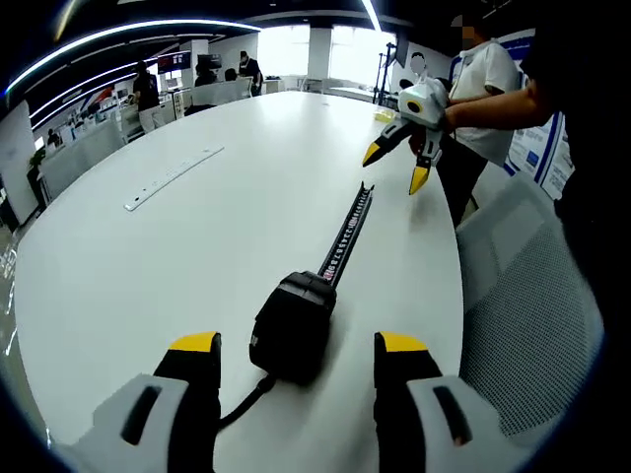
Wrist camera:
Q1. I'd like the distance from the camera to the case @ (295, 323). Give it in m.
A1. 0.124 metres

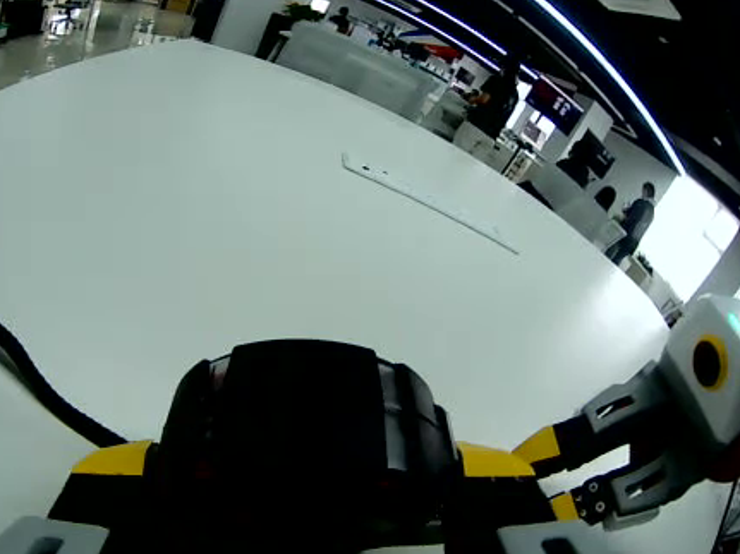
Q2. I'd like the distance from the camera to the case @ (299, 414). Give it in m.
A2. 0.073 metres

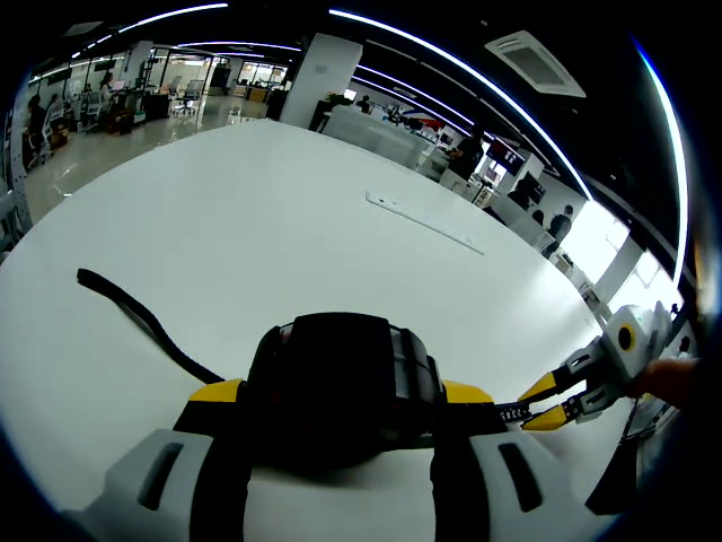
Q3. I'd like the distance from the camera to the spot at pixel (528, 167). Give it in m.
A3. 3.936 metres

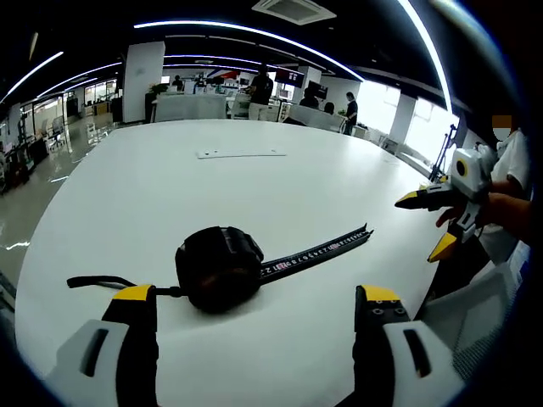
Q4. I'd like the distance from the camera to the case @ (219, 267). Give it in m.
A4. 0.138 metres

